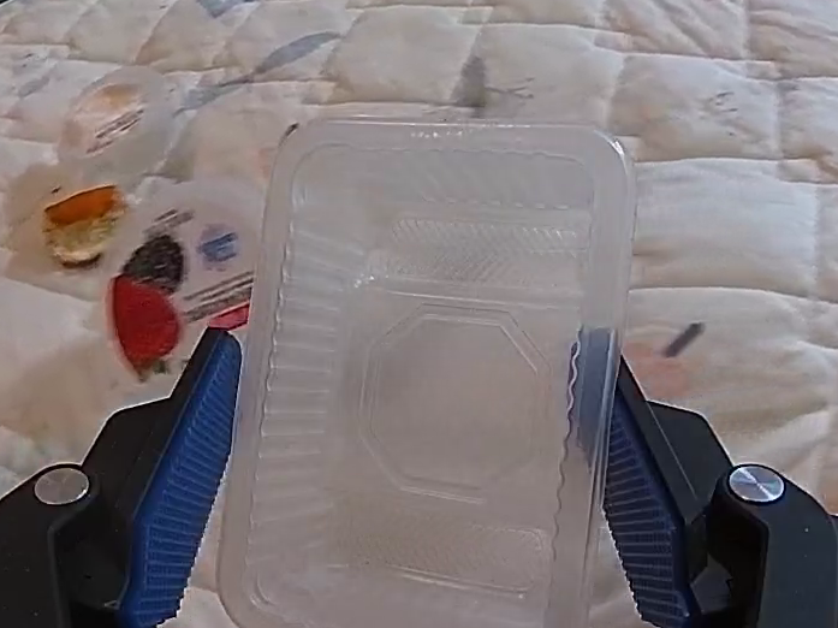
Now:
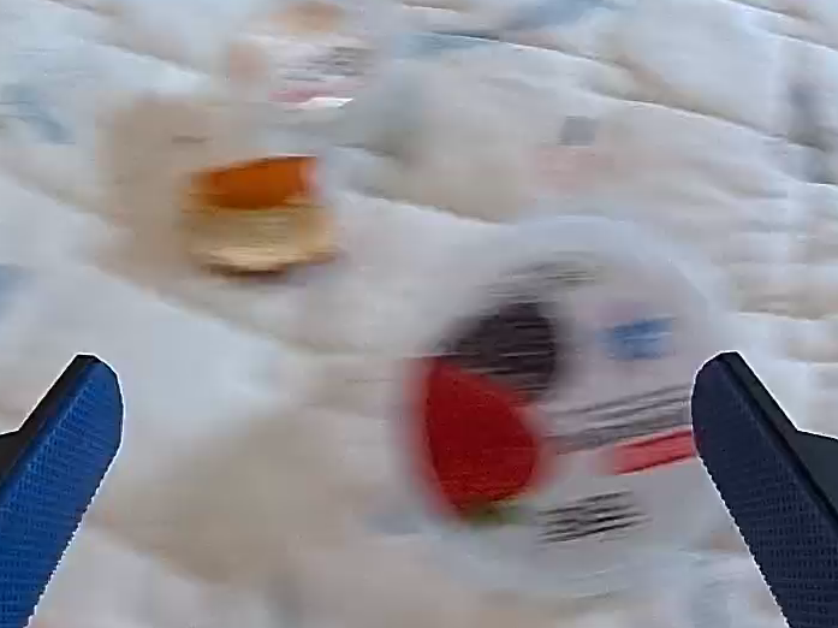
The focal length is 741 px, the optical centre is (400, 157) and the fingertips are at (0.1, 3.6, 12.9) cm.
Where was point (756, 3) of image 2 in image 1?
[466, 2]
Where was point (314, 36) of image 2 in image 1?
[119, 107]
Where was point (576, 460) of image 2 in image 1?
[195, 327]
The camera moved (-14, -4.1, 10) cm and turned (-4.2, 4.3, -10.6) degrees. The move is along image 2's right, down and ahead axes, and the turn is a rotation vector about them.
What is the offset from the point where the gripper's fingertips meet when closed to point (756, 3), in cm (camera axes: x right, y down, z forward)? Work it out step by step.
Match in image 1: (466, 2)
Lens distortion: too large to triangulate
Estimated depth ≈ 30.6 cm
Right of the camera ≈ 16.3 cm
Down from the camera ≈ -7.1 cm
From the fingertips = (right, down, depth) − fingertips = (16.3, -7.1, 30.6) − (0.1, 3.6, 12.9) = (16.2, -10.7, 17.7) cm
Between the fingers? no
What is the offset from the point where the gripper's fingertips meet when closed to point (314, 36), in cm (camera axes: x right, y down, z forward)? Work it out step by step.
Match in image 1: (119, 107)
Lens distortion: too large to triangulate
Estimated depth ≈ 25.8 cm
Right of the camera = (x − centre x) × depth / focal length = (314 − 400) × 25.8 / 741 = -3.0 cm
Down from the camera = (y − centre y) × depth / focal length = (36 − 157) × 25.8 / 741 = -4.2 cm
From the fingertips = (right, down, depth) − fingertips = (-3.0, -4.2, 25.8) − (0.1, 3.6, 12.9) = (-3.1, -7.8, 12.9) cm
Between the fingers? no
